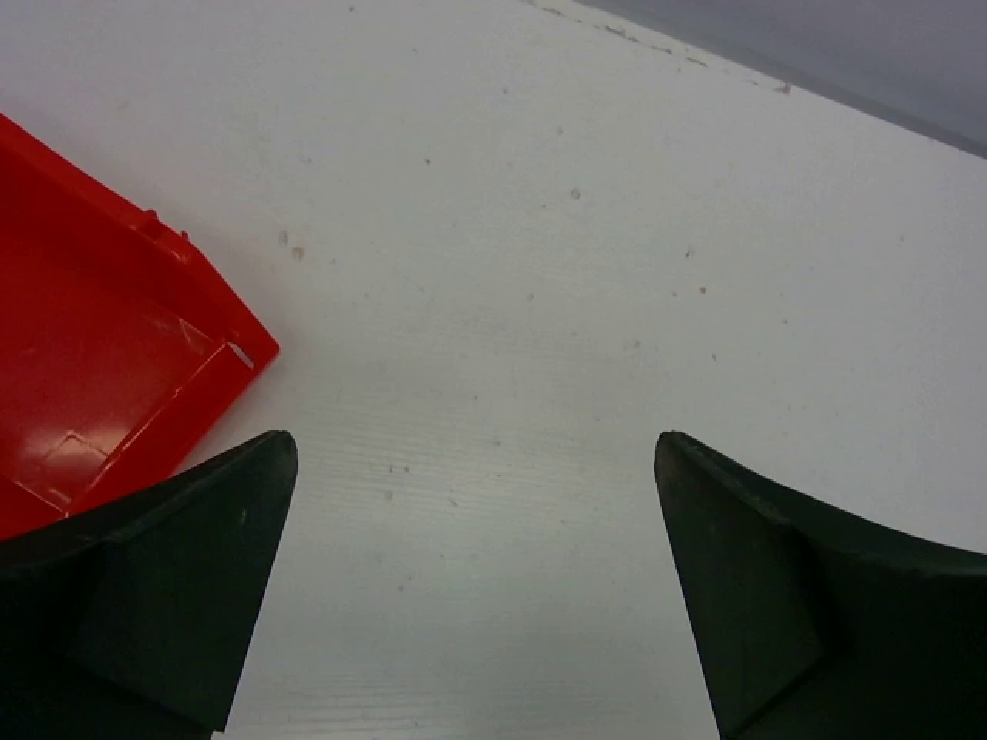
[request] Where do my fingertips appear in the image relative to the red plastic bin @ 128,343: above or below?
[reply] below
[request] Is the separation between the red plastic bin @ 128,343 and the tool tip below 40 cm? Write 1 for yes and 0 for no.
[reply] 1
